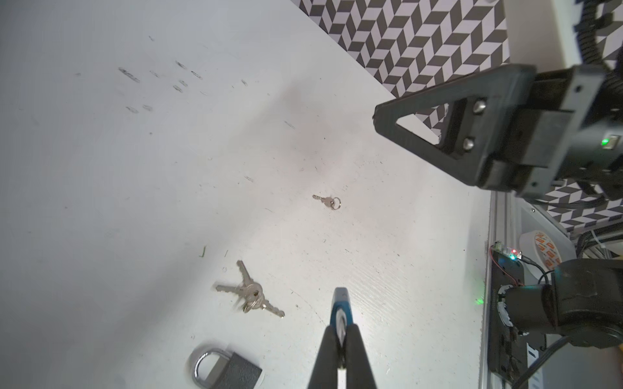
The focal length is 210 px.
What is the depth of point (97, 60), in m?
0.22
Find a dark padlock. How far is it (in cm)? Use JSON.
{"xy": [238, 376], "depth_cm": 17.6}
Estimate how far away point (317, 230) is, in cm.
26.0
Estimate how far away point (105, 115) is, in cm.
20.6
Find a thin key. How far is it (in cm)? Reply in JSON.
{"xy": [247, 280], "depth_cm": 20.9}
